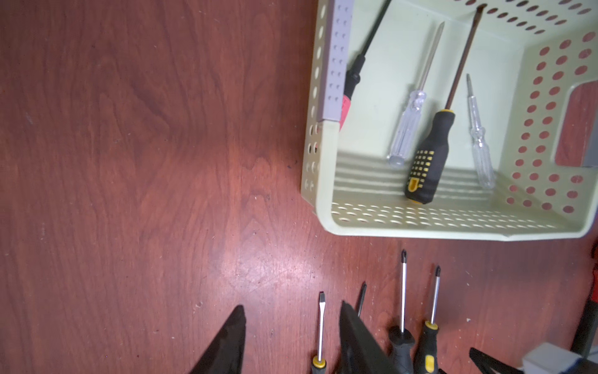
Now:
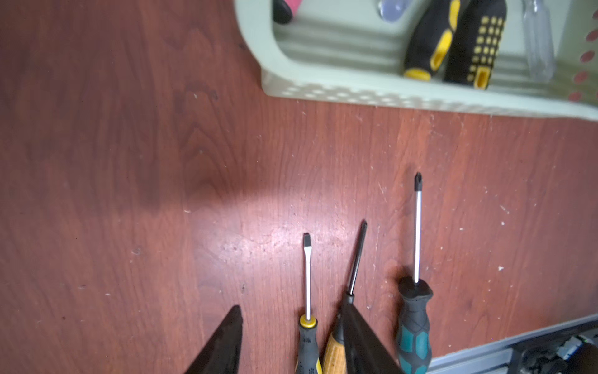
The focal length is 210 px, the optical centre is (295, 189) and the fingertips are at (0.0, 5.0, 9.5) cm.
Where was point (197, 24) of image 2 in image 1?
[262, 155]
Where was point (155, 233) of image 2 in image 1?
[214, 292]
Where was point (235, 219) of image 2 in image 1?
[272, 281]
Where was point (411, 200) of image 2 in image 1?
[399, 267]
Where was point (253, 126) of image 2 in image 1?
[291, 216]
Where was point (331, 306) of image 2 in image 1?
[336, 349]
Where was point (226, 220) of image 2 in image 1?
[265, 281]
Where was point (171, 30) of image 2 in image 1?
[246, 158]
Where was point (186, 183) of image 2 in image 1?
[241, 255]
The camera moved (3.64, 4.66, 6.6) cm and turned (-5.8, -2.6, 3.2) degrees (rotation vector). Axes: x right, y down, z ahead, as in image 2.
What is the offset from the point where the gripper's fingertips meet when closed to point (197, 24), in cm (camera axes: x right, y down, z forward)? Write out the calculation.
Same point in image 1: (262, 155)
Lens distortion: small
Corrected for the turn = (262, 155) rotated by (5.8, 2.6, -3.2) degrees = (269, 135)
Disparity in y = 135 − 24 = 111 px
Pixels from centre = 135 − 189 = -54 px
Depth = (focal length × move down − pixels from centre × move ahead) / disparity = (210 × 4.66 − (-54) × 6.6) / 111 = (978.6 − (-356.4)) / 111 = 1335 / 111 = 12.0 cm
Right of the camera ≈ -5.7 cm
Down from the camera ≈ -8.8 cm
Offset = (right, down, depth) − fingertips = (-5.7, -8.8, 12.0) − (0.0, 5.0, 9.5) = (-5.7, -13.8, 2.5) cm
If I closed now, would that point be between the fingertips? no
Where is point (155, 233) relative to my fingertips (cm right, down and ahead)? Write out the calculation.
Same point in image 1: (214, 292)
Lens distortion: small
Corrected for the turn = (214, 292) rotated by (5.8, 2.6, -3.2) degrees = (233, 269)
Disparity in x = 233 − 155 = 78 px
Pixels from centre = 233 − 295 = -62 px
Depth = (focal length × move right − pixels from centre × move ahead) / disparity = (210 × 3.64 − (-62) × 6.6) / 78 = (764.4 − (-409.2)) / 78 = 1173.6 / 78 = 15.0 cm
Right of the camera ≈ -10.0 cm
Down from the camera ≈ 2.9 cm
Offset = (right, down, depth) − fingertips = (-10.0, 2.9, 15.0) − (0.0, 5.0, 9.5) = (-10.0, -2.1, 5.5) cm
If I closed now, would that point be between the fingertips? no
